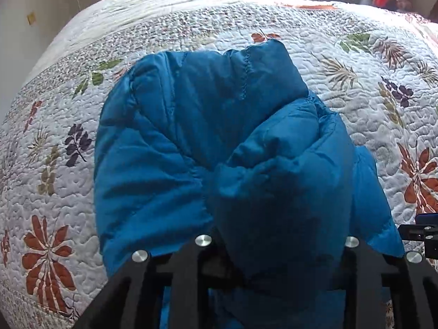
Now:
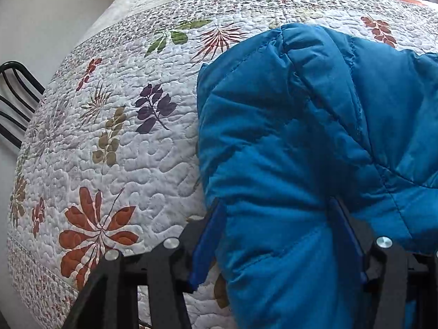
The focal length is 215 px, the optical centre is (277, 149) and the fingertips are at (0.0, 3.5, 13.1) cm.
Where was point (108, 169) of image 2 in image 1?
[49, 198]
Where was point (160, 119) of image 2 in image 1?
[81, 153]
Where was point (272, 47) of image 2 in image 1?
[126, 78]
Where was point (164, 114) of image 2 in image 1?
[83, 149]
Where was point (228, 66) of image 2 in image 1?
[109, 99]
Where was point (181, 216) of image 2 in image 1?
[96, 228]
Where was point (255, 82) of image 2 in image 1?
[114, 107]
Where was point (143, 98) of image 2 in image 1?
[70, 136]
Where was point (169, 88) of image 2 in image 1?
[87, 126]
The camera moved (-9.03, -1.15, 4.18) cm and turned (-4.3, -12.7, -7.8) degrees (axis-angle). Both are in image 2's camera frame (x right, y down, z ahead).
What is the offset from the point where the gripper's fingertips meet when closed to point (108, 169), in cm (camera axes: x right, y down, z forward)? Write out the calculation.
Match in image 1: (49, 198)
Lens distortion: too large to triangulate
Depth by eye ~ 20.9 cm
Right of the camera ~ -21.4 cm
Down from the camera ~ 2.5 cm
From the fingertips = (right, down, depth) - fingertips = (-21.4, 2.5, 20.9) - (0.0, 3.5, 13.1) = (-21.4, -1.0, 7.8) cm
Between the fingers? no
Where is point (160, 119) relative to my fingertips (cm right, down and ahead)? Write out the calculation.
Match in image 1: (81, 153)
Lens distortion: too large to triangulate
Depth by eye ~ 23.7 cm
Right of the camera ~ -14.5 cm
Down from the camera ~ -3.8 cm
From the fingertips = (right, down, depth) - fingertips = (-14.5, -3.8, 23.7) - (0.0, 3.5, 13.1) = (-14.5, -7.3, 10.6) cm
Between the fingers? no
